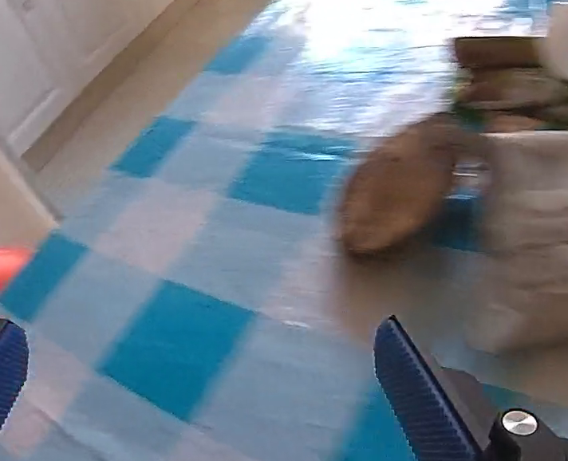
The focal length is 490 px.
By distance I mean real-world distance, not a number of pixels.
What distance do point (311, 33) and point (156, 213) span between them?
0.199 m

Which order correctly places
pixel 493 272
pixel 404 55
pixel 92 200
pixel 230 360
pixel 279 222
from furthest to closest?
pixel 404 55
pixel 92 200
pixel 279 222
pixel 230 360
pixel 493 272

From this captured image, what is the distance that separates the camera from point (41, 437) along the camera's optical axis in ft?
0.607

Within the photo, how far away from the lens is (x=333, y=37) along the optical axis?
0.354 m

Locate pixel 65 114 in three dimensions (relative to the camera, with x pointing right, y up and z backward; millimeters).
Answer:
(-706, 377, -1461)

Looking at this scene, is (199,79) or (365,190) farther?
(199,79)

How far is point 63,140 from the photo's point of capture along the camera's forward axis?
4.832 ft

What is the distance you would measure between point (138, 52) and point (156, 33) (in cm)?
13.7

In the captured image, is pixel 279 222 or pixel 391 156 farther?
pixel 279 222

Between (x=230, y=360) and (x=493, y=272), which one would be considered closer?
(x=493, y=272)

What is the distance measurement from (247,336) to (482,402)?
5.16 inches

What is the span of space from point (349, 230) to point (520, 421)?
139 millimetres

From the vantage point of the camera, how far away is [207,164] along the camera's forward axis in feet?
0.937

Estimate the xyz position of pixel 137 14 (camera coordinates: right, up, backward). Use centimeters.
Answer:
(-53.4, 81.3, -166.5)

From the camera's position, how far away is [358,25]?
0.359 m

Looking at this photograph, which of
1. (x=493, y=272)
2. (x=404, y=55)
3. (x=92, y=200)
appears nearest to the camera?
(x=493, y=272)

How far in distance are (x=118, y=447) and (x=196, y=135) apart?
0.200 metres

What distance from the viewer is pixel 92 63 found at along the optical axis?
4.986 feet

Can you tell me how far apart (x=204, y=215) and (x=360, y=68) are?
150 millimetres

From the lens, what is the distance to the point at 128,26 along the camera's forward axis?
1.640 m

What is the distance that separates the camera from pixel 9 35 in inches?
46.89

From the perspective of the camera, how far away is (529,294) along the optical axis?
160 millimetres

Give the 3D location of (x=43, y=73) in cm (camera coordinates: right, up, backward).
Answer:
(-73.8, 48.5, -134.0)
